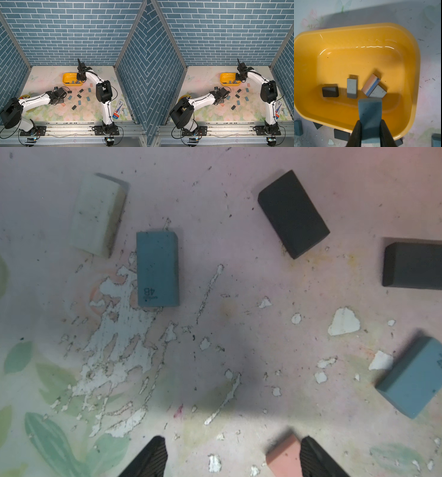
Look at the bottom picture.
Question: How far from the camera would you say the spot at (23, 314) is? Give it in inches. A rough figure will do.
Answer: The camera is 6 inches from the spot at (23, 314).

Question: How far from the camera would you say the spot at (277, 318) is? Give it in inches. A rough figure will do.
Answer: The camera is 5 inches from the spot at (277, 318).

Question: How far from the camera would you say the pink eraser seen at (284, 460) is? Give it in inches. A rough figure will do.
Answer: The camera is 5 inches from the pink eraser seen at (284, 460).

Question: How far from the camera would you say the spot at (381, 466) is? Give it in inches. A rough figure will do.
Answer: The camera is 5 inches from the spot at (381, 466).

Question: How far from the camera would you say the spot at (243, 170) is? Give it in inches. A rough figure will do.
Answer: The camera is 5 inches from the spot at (243, 170).

